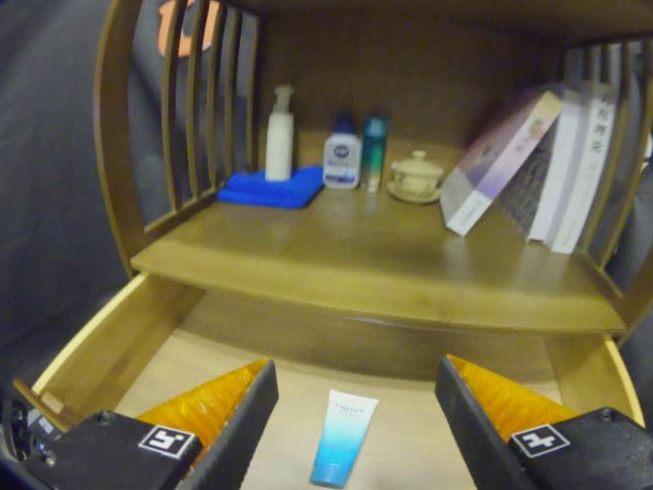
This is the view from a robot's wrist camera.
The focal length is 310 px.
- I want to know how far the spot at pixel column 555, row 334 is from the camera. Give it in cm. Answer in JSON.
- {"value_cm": 21.0}
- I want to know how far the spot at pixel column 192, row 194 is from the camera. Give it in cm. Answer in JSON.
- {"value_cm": 41.7}
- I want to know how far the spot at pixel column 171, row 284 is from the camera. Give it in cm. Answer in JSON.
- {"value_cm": 33.7}
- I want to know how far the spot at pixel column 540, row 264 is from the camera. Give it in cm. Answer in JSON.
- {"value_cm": 30.1}
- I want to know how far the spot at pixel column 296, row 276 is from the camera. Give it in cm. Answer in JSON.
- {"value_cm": 28.8}
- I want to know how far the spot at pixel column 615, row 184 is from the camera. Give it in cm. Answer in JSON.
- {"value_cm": 23.4}
